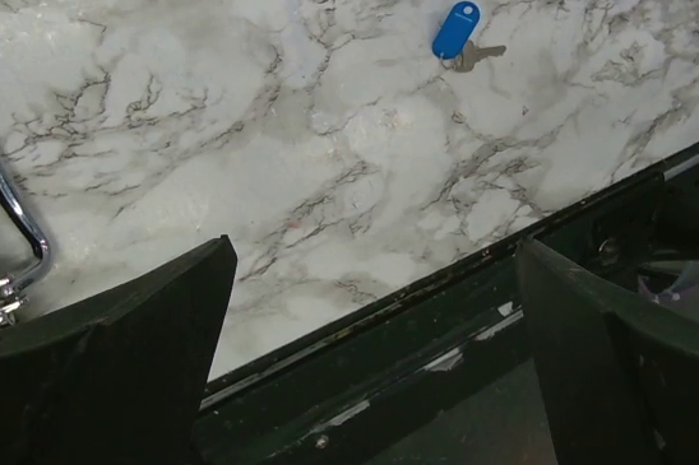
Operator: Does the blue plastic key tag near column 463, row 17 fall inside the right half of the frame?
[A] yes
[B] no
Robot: [A]
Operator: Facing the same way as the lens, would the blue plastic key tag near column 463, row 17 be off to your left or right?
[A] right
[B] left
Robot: [A]
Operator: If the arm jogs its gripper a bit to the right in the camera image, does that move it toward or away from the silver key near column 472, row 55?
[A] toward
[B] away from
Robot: [A]
